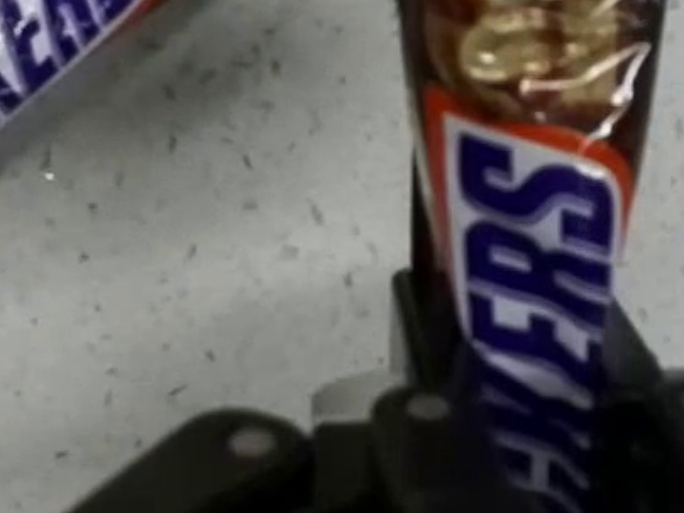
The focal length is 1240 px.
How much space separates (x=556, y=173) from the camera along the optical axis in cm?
13.7

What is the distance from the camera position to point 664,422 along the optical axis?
0.410 feet

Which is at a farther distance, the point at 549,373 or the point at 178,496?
the point at 549,373

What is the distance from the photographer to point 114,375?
0.254m

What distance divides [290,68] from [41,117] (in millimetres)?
48

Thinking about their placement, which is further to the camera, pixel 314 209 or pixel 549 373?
pixel 314 209

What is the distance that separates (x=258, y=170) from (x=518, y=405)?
0.334 ft

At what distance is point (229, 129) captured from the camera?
232 mm

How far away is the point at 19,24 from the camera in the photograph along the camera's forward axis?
0.634 ft

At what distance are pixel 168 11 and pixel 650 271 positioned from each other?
107 mm

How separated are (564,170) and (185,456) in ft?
0.171

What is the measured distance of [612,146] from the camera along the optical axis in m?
0.136

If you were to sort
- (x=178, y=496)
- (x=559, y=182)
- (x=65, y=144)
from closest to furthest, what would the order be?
1. (x=178, y=496)
2. (x=559, y=182)
3. (x=65, y=144)

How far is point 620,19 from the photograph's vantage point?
0.131 meters

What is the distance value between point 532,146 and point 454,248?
0.049 ft

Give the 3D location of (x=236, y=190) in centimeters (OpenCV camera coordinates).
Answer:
(-2.1, -1.3, 23.7)

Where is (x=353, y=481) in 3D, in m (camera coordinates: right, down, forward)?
(0.001, 0.022, 0.123)

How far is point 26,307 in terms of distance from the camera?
0.247 metres

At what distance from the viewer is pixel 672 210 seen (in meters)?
0.242

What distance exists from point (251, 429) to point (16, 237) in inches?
5.15

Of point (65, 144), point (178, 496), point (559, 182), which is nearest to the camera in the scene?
point (178, 496)

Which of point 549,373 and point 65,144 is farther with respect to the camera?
point 65,144

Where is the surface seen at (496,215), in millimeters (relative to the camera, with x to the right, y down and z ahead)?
(17, -5, 140)
